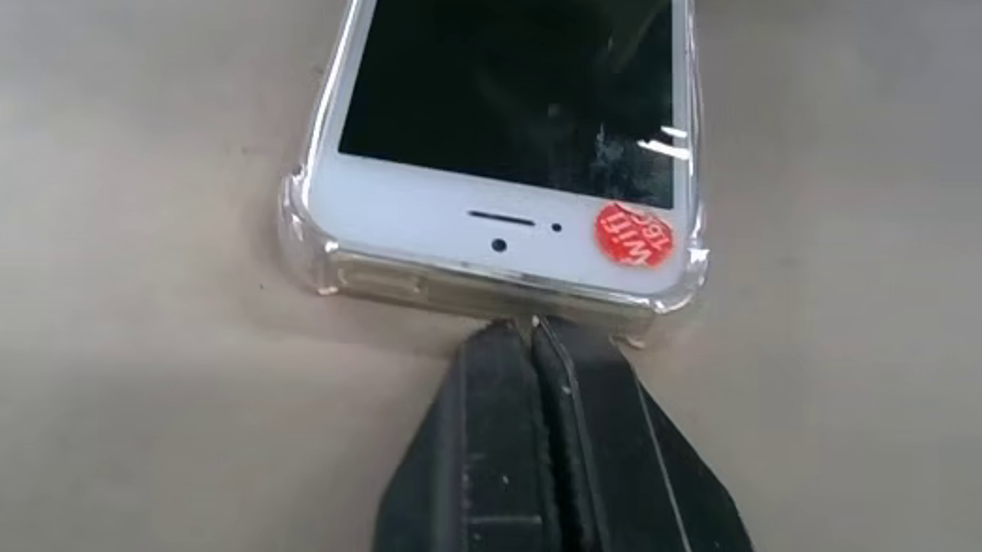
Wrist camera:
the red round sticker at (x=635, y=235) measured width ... 1.2cm
